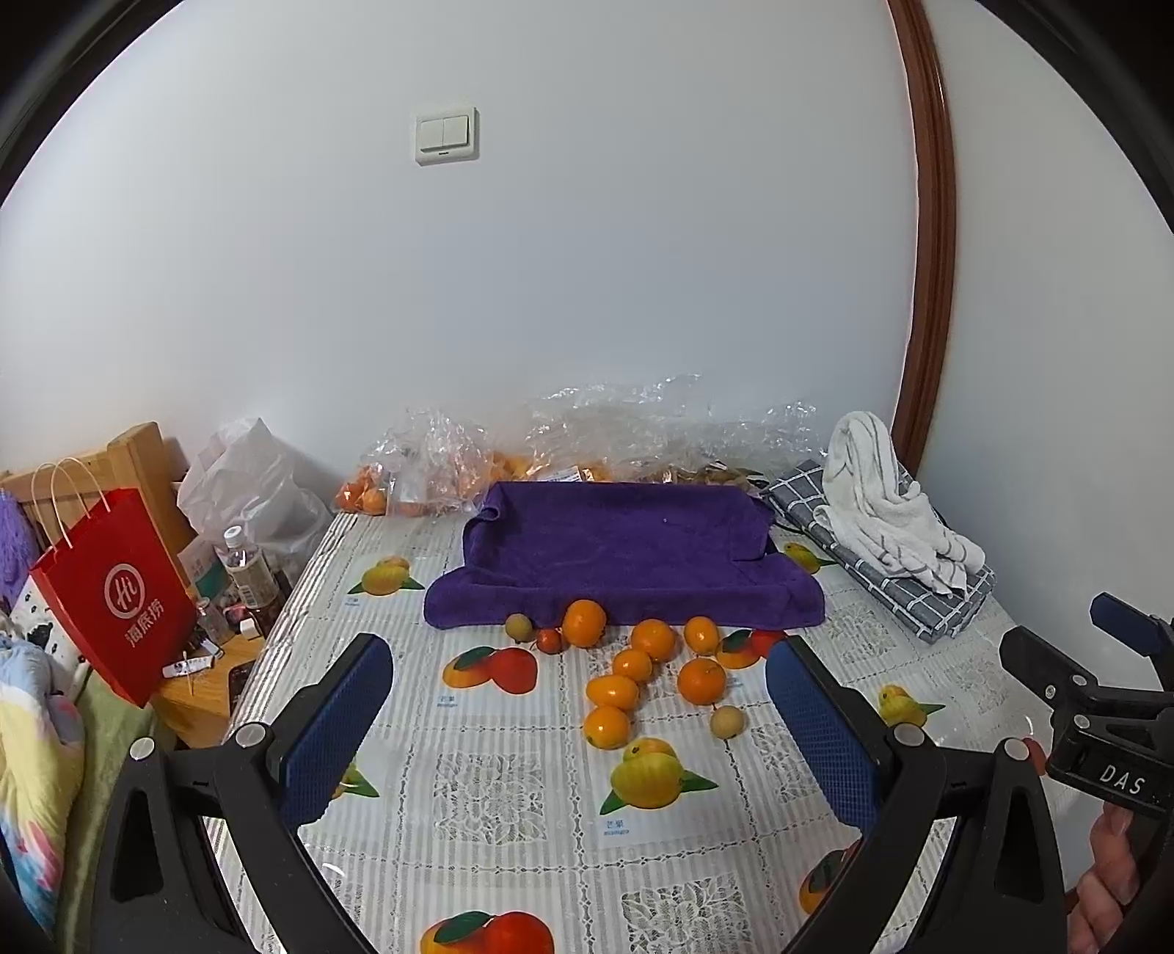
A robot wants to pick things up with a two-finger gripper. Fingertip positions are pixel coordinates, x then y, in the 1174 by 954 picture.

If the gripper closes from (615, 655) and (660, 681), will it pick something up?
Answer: Yes

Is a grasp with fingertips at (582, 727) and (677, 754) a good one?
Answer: No

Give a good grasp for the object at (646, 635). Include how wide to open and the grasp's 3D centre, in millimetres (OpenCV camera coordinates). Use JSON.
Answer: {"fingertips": [[602, 669], [654, 690]], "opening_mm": 48, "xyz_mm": [40, 142, 359]}

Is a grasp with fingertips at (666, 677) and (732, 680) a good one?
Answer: Yes

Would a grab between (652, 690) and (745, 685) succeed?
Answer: Yes

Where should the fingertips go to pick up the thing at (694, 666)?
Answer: [[665, 677], [734, 698]]

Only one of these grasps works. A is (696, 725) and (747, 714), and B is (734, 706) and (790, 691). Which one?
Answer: A

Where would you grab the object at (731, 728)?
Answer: [[699, 715], [751, 737]]

